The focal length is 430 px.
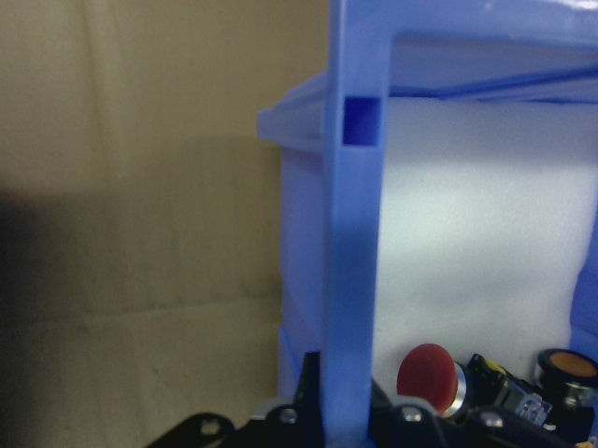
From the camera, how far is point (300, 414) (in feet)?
0.366

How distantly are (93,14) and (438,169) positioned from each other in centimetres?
20.2

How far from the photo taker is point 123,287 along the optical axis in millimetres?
269

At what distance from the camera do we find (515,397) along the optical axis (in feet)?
0.733

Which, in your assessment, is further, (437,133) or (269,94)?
(269,94)

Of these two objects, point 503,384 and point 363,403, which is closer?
point 363,403

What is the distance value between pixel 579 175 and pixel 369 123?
7.86 inches

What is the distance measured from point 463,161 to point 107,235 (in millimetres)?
208

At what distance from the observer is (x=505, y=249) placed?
238mm

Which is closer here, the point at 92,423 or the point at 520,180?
the point at 520,180

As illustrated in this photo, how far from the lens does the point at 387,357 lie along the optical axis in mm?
237

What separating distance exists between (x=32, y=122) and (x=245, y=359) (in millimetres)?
196

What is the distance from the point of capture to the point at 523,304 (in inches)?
9.78

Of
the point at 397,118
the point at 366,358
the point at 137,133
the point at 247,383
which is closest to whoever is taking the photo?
the point at 366,358

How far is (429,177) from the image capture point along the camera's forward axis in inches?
8.65

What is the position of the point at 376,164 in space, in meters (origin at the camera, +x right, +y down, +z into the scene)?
(0.016, -0.013, 0.097)

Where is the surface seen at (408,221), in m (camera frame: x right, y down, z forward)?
(0.055, -0.001, 0.223)

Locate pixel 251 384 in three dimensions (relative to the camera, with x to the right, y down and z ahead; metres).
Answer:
(-0.036, 0.113, 0.303)

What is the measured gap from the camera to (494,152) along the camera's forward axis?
0.738ft

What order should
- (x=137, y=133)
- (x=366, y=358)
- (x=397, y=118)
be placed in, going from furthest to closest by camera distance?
1. (x=137, y=133)
2. (x=397, y=118)
3. (x=366, y=358)

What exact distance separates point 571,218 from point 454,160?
3.27 inches

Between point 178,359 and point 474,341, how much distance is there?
18.6 centimetres

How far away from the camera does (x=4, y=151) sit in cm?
23.9
